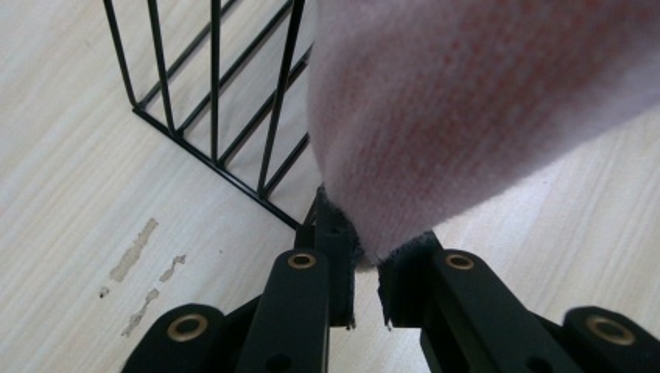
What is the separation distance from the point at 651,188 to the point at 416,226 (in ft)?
0.680

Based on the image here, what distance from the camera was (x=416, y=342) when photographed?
0.180 meters

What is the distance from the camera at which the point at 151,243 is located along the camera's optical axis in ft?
0.624

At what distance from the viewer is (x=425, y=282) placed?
3.15 inches

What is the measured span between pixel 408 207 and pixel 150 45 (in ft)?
0.711

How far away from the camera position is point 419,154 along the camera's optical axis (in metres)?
0.066

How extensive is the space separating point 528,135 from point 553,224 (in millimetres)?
172

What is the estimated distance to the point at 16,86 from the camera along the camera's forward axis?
0.210 meters

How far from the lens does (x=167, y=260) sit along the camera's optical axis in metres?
0.188

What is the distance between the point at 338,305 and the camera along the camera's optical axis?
0.082 meters

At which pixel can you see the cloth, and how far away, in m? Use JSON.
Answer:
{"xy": [436, 117], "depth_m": 0.061}

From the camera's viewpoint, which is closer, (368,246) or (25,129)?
(368,246)

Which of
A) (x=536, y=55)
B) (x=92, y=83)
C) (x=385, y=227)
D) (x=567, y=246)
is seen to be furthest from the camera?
(x=92, y=83)

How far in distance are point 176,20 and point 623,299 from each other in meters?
0.314

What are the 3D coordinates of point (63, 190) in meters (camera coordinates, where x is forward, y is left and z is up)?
(0.197, 0.156, -0.003)

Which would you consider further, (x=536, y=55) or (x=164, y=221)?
(x=164, y=221)

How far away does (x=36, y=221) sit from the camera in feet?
0.633

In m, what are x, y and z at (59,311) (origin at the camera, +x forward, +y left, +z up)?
(0.183, 0.147, -0.069)
